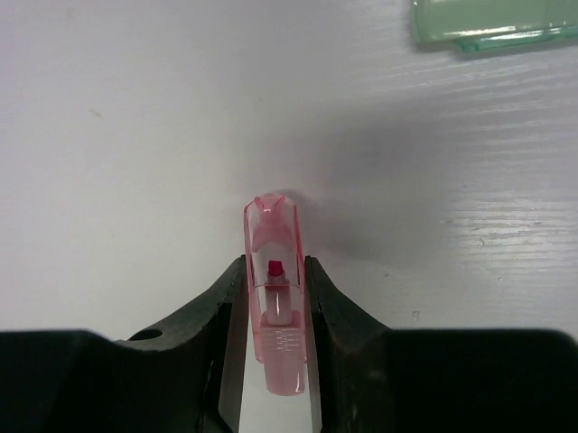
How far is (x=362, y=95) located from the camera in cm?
13.1

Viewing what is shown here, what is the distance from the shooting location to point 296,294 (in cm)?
15.6

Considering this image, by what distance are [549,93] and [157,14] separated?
147 millimetres

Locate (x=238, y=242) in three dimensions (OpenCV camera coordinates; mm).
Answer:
(-26, 11, 177)

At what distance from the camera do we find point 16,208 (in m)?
0.222

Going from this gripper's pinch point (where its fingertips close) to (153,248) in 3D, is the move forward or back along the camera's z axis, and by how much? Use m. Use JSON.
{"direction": "forward", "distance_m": 0.048}

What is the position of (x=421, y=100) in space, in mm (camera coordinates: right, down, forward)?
(46, -42, 126)

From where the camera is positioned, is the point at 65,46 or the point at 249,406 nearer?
the point at 65,46

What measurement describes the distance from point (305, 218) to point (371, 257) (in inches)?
1.33

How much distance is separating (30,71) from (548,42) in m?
0.220

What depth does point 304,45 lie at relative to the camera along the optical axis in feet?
0.429

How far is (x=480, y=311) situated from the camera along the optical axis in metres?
0.152

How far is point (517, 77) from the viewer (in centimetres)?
11.4

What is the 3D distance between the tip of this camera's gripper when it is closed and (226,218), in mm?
41

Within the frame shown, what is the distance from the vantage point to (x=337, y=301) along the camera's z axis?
9.5cm

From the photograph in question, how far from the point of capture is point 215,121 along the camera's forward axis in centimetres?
15.4

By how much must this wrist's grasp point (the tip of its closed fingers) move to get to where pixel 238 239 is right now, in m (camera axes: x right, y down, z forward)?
(-0.020, -0.009, 0.027)

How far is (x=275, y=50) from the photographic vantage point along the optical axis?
0.134 metres

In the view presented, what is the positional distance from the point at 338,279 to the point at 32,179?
0.185m

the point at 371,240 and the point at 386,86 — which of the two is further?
the point at 371,240

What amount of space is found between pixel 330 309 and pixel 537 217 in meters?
0.093

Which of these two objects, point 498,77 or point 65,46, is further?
point 65,46

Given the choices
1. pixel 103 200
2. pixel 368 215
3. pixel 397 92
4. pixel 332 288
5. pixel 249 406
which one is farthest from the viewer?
pixel 249 406

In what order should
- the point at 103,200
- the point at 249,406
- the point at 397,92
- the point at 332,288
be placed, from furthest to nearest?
the point at 249,406, the point at 103,200, the point at 397,92, the point at 332,288

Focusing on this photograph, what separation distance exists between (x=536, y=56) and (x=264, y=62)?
0.301 feet

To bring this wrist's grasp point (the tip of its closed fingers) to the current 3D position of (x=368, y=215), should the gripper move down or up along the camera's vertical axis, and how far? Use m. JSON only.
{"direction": "up", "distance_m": 0.021}

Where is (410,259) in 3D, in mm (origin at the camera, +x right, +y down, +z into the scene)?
(51, 17, 152)
